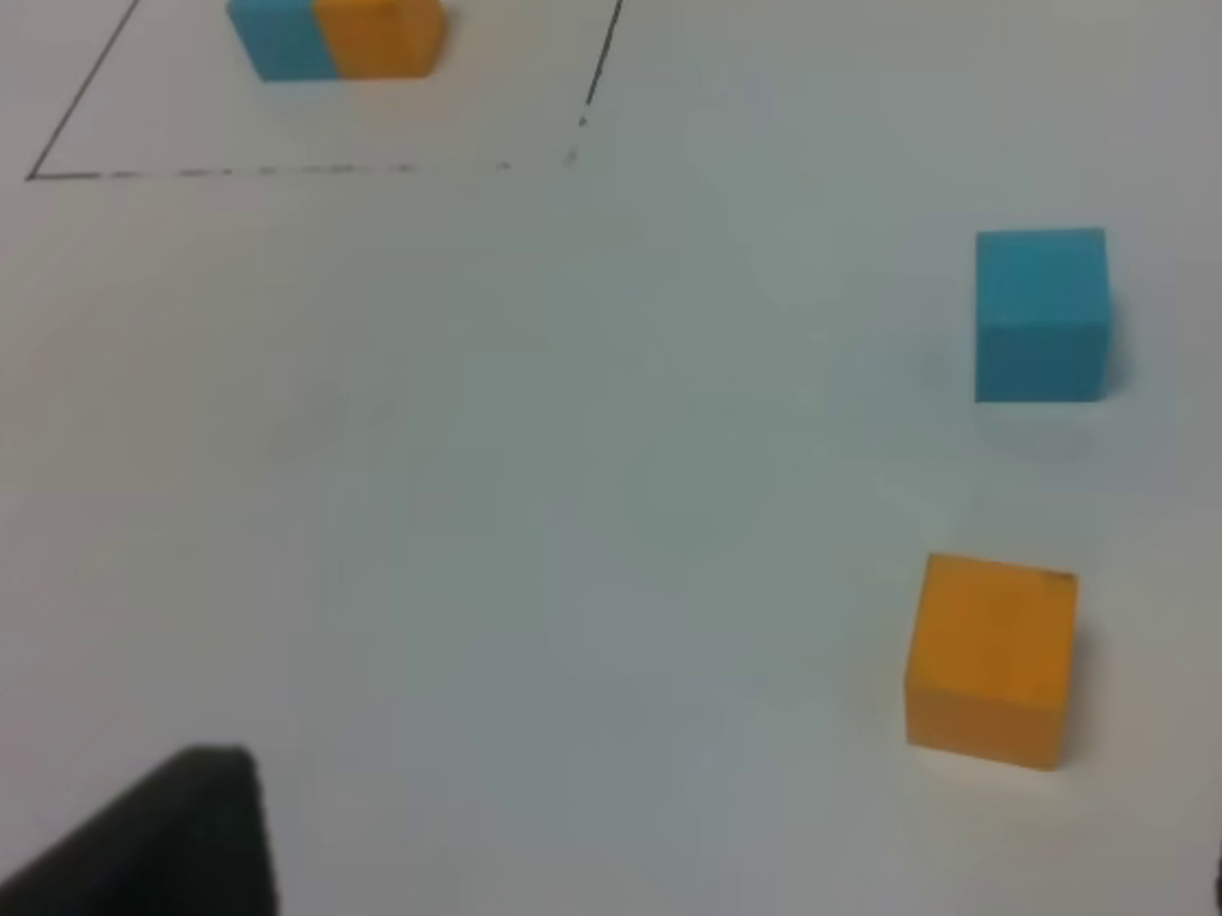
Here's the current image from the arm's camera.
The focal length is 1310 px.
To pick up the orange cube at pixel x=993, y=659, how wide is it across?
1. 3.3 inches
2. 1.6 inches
2
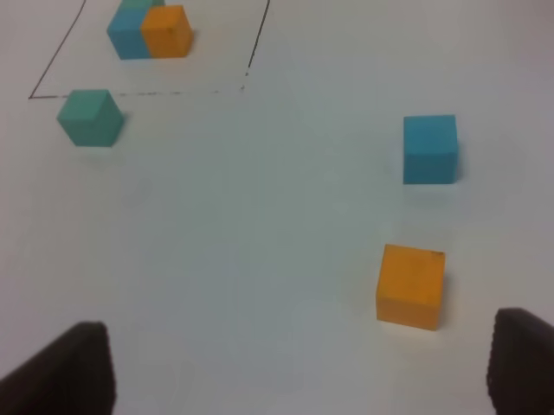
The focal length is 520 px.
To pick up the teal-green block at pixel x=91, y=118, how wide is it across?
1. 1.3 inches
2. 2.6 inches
2
